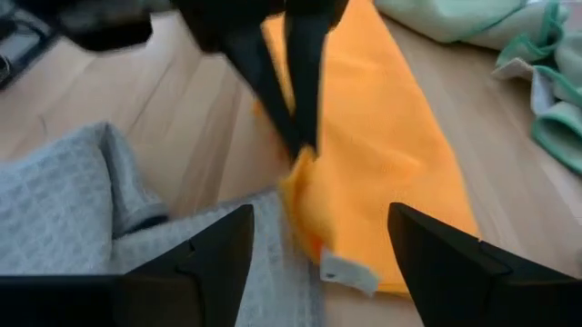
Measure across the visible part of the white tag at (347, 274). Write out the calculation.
Actual span ≈ 3.2 cm
Edges: (320, 262), (378, 288)
Apparent span = sqrt((378 - 320)^2 + (288 - 262)^2) = 64 px
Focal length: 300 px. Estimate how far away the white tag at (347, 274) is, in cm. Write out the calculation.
Depth = focal length * actual span / apparent span = 300 * 3.2 / 64 = 15.0 cm
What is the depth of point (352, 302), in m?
0.150
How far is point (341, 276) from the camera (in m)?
0.143
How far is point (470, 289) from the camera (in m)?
0.064
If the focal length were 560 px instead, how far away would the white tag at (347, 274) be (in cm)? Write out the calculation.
Depth = focal length * actual span / apparent span = 560 * 3.2 / 64 = 28.0 cm
